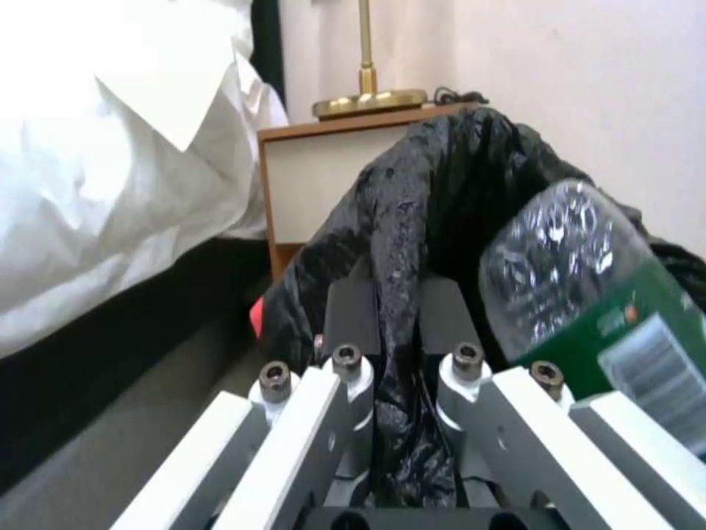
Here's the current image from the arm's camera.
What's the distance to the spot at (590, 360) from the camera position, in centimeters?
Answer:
Approximately 12.5 centimeters.
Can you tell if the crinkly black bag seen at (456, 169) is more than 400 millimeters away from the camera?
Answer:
no
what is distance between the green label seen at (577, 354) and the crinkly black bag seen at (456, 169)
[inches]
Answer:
It comes to 2.9 inches.
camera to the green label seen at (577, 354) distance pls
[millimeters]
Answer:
I'd estimate 128 millimeters.
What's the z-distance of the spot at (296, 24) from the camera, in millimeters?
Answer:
Maybe 927 millimeters.
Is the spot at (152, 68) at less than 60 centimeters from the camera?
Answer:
yes
